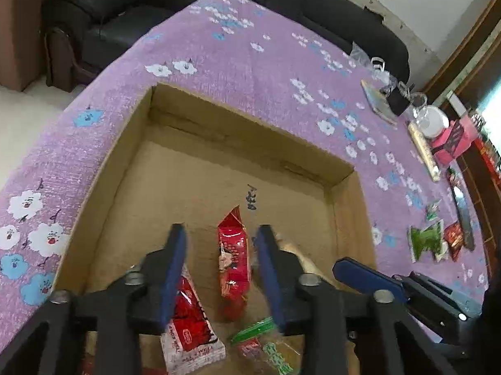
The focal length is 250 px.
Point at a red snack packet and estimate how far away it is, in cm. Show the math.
Position in the image: (233, 260)
Edges: (218, 264), (250, 262)
Size in pixels = sqrt((250 - 218)^2 + (264 - 262)^2) = 32 px
Actual size: about 1.8 cm
Distance = focal length * actual size / size in pixels = 250 * 1.8 / 32 = 14.1 cm
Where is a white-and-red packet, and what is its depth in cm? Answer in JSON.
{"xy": [192, 334], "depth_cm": 10.7}
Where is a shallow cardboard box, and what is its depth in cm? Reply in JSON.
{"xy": [343, 207], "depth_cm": 21.5}
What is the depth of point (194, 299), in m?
0.119
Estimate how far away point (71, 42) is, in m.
0.889
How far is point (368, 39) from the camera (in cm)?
115.9
